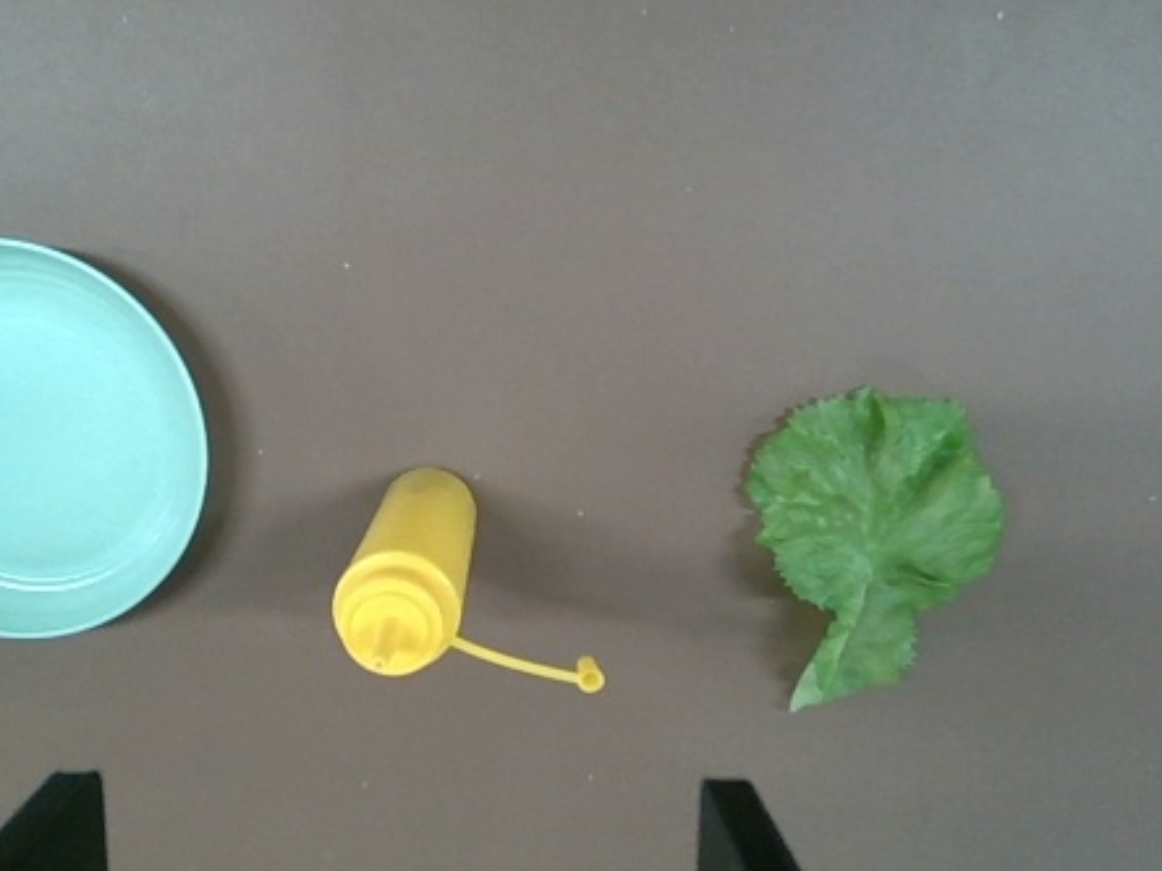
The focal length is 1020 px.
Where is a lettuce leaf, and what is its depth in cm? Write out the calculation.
Pixel: (880, 508)
Edge pixels: (851, 393), (909, 664)
Span in pixels = sqrt((909 - 851)**2 + (664 - 393)**2) = 277 px
Physical span ~ 14.1 cm
Depth = focal length * physical span / span in pixels = 1020 * 14.1 / 277 = 51.9 cm
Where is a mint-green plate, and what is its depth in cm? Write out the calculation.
Pixel: (3, 417)
Edge pixels: (3, 239), (3, 636)
Span in pixels = 636 - 239 = 397 px
Physical span ~ 19.7 cm
Depth = focal length * physical span / span in pixels = 1020 * 19.7 / 397 = 50.6 cm
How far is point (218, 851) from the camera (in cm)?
55.9
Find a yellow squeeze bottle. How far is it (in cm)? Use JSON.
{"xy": [399, 605], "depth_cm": 36.1}
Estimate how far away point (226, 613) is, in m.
0.526
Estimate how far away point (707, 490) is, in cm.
50.2
